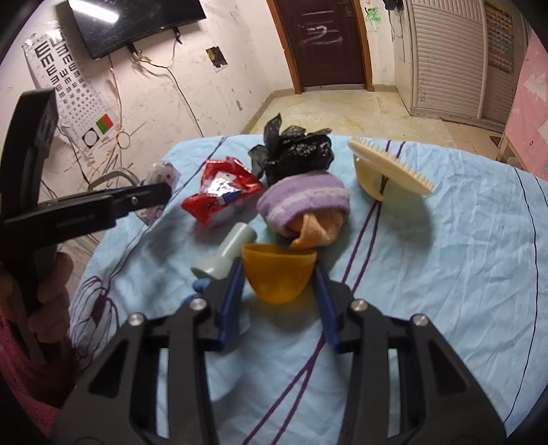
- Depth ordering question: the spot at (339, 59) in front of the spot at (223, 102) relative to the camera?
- no
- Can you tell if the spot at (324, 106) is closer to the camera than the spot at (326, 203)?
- no
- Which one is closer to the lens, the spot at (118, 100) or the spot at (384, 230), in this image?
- the spot at (384, 230)
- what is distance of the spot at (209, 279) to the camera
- approx. 11.3 cm
